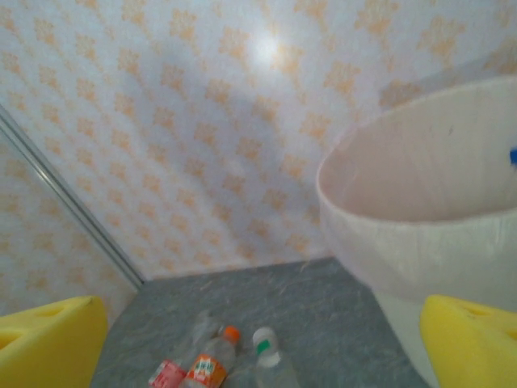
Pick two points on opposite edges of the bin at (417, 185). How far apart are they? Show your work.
Real size ≈ 35.2 cm
Edges: (416, 100), (416, 370)
Size in the image = 370 - 100 = 270 px
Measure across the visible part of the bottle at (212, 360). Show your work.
Real size ≈ 5.8 cm
Edges: (200, 353), (229, 370)
Size in the image = √((229 - 200)² + (370 - 353)²) = 34 px
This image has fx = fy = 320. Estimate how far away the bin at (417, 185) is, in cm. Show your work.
Depth = focal length × real size / size in the image = 320 × 35.2 / 270 = 41.7 cm
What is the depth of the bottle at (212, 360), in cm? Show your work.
Depth = focal length × real size / size in the image = 320 × 5.8 / 34 = 54.6 cm
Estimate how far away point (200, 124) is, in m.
0.63
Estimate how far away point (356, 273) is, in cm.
31.4
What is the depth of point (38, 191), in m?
0.82
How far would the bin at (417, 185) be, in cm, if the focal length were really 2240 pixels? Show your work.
Depth = focal length × real size / size in the image = 2240 × 35.2 / 270 = 292.0 cm
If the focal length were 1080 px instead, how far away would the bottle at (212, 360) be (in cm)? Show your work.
Depth = focal length × real size / size in the image = 1080 × 5.8 / 34 = 184.2 cm
